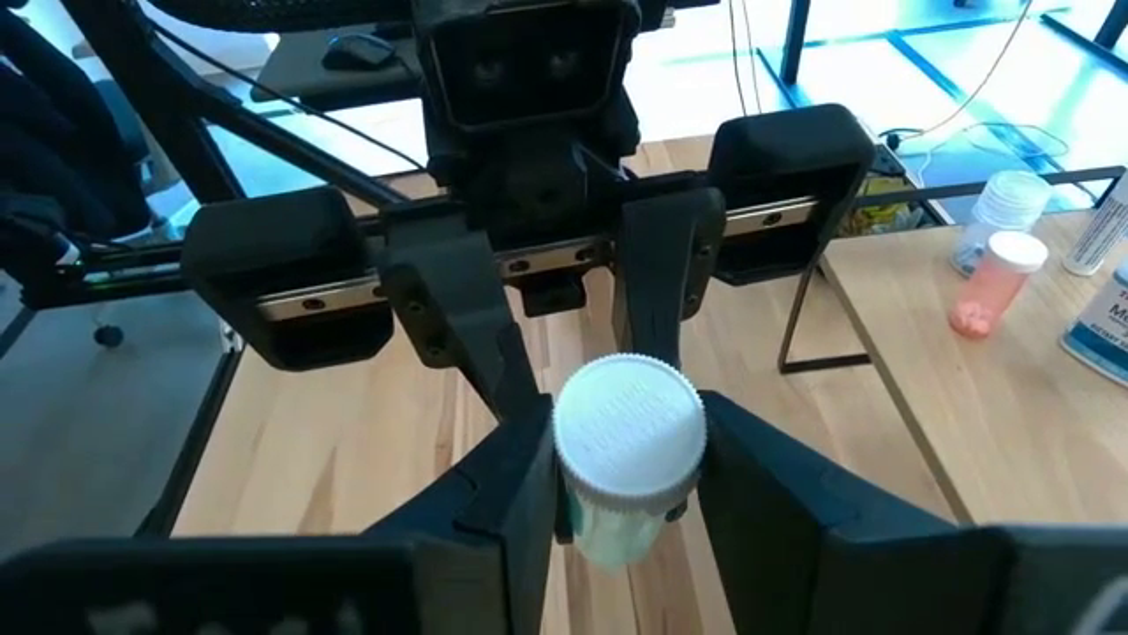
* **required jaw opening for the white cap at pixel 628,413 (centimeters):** 2.5
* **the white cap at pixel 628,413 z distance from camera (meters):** 0.097
